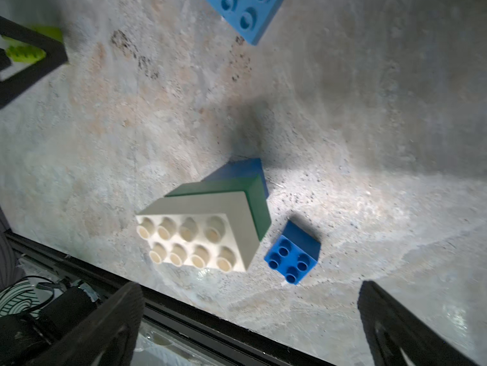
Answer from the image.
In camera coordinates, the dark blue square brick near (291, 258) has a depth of 16.4 cm.
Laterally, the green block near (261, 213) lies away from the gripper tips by 0.8 cm right.
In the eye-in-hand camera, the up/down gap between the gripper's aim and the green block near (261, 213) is 1.0 cm up.
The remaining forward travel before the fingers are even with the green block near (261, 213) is 4.0 cm.
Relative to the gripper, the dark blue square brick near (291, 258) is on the right.
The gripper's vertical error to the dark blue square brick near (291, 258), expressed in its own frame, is 4.1 cm down.
